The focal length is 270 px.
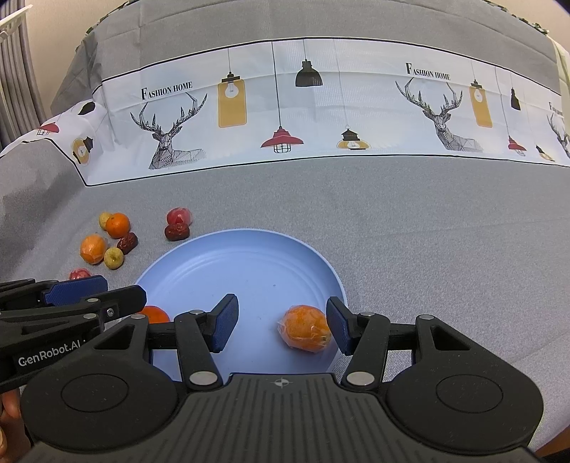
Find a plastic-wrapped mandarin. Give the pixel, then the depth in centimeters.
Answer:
(305,328), 18.6 centimeters

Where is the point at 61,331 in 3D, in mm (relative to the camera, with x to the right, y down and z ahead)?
(-103, 43, 87)

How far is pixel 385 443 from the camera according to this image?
3.6 centimetres

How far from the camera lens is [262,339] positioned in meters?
0.210

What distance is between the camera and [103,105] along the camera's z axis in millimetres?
502

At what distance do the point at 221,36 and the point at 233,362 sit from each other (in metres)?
0.612

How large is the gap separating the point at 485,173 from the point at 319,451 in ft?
1.790

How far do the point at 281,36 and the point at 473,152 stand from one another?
1.605 feet

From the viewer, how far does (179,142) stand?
516mm

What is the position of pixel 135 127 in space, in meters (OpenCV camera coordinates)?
(-0.350, -0.265, 0.525)

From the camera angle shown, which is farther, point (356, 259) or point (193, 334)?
point (356, 259)

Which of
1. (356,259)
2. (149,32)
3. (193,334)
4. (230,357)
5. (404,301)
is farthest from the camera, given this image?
(149,32)

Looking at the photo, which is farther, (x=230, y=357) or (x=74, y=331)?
(x=230, y=357)

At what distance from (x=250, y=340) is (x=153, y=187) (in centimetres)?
34.7

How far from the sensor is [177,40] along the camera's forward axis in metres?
0.451

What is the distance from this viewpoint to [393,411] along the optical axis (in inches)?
1.76

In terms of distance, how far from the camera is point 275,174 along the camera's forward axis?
0.419 meters

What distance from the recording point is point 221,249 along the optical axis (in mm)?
281
